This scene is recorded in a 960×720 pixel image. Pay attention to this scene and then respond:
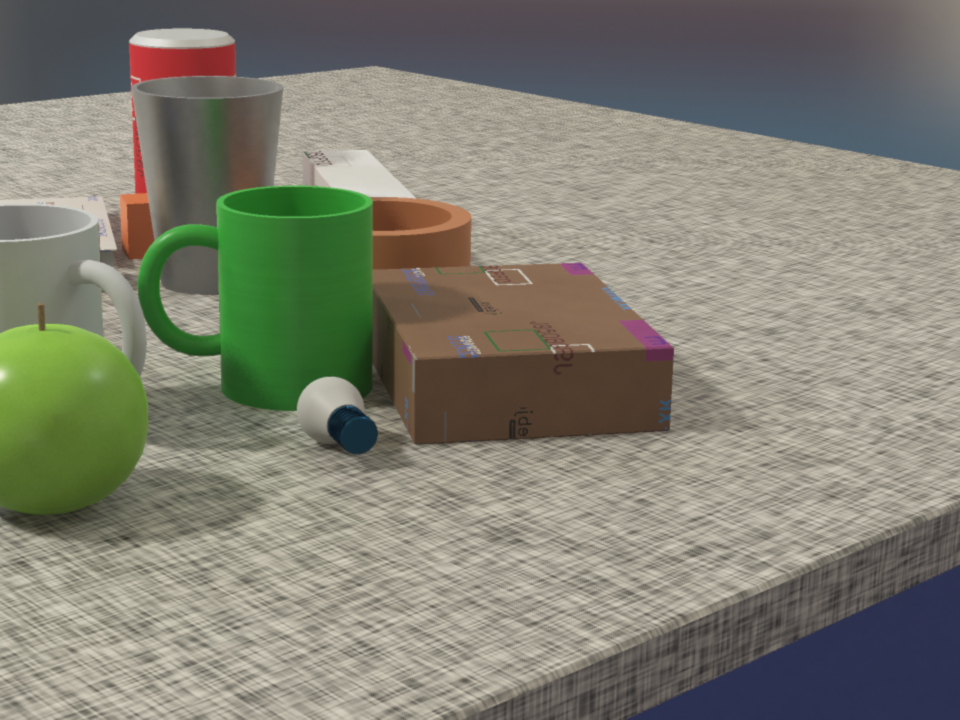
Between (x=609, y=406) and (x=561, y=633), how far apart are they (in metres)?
0.20

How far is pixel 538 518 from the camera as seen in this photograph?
697 mm

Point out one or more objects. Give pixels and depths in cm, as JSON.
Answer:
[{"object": "box", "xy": [516, 354], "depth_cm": 77.1}, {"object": "cup", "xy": [203, 158], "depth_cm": 97.2}]

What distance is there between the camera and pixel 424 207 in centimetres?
101.6

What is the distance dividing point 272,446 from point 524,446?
0.355ft

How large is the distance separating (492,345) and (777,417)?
139 mm

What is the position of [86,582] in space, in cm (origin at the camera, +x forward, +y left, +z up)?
(63.2, 13.8, -7.8)

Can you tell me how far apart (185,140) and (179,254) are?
0.219 ft

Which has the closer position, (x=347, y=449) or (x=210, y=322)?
(x=347, y=449)

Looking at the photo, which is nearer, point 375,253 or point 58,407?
point 58,407

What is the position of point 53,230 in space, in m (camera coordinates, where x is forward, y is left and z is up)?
(0.805, 0.191, 0.058)

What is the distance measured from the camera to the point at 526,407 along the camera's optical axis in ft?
2.56

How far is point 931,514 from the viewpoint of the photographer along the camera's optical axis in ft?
2.33

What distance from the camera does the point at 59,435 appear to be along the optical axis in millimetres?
655

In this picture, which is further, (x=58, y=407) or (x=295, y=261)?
(x=295, y=261)

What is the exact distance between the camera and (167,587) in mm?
629

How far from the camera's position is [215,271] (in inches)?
39.30

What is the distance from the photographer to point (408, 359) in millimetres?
778
